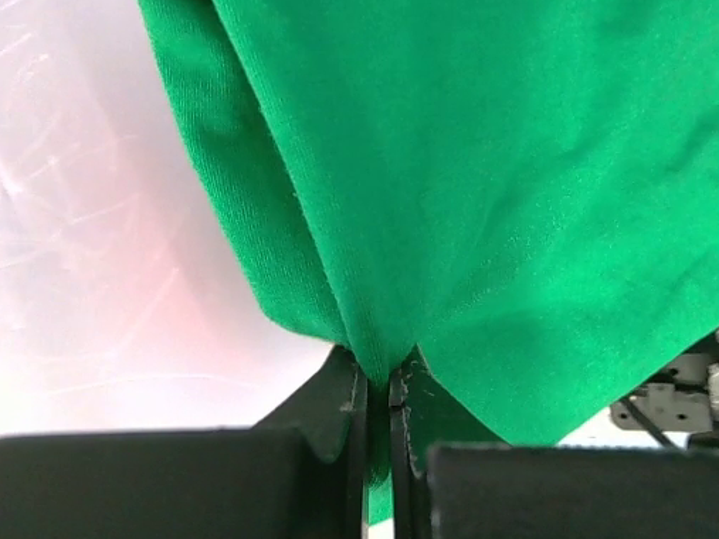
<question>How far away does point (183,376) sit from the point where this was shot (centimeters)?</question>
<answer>~34.9 centimeters</answer>
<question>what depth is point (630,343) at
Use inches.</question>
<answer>~9.7 inches</answer>
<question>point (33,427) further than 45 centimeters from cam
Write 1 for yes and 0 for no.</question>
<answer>0</answer>
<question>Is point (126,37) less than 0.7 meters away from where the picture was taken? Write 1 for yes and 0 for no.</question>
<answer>1</answer>
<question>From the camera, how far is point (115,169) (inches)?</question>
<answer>~12.8 inches</answer>
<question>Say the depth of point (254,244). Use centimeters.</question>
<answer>~14.0 centimeters</answer>
